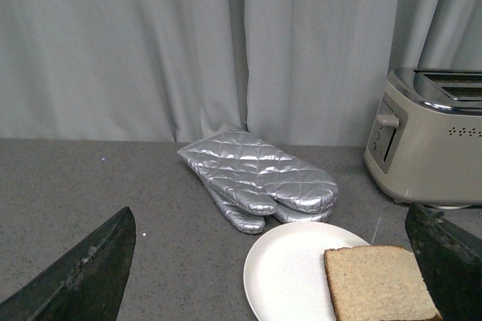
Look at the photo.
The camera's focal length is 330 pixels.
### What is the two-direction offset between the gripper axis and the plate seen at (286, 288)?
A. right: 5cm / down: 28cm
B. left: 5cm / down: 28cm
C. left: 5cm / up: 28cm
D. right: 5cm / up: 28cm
A

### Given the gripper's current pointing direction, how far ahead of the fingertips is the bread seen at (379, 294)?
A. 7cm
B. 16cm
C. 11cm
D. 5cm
B

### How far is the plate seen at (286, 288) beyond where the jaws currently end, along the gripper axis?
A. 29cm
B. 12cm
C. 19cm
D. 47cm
C

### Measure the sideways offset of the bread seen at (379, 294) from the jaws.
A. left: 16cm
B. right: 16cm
B

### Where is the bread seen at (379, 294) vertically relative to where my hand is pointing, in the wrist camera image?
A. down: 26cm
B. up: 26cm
A

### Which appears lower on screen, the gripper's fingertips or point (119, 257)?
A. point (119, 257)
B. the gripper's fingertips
A

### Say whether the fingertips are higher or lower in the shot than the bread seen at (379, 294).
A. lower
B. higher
B

